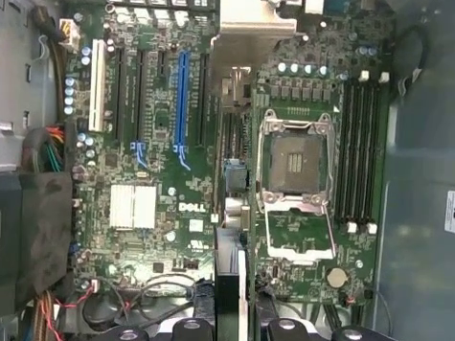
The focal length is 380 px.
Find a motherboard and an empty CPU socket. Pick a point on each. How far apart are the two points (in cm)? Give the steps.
Motherboard: pixel (148, 206), depth ≈ 36.9 cm
Empty CPU socket: pixel (293, 162), depth ≈ 37.5 cm
Offset across the image ≈ 14.9 cm
Depth offset = 37.5 − 36.9 = 0.6 cm
Straight-line distance = √(offset across the image² + depth offset²) = √(14.9² + 0.6²) = 14.9 cm
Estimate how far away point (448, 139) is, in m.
0.280
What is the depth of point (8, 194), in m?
0.251
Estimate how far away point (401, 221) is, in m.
0.342
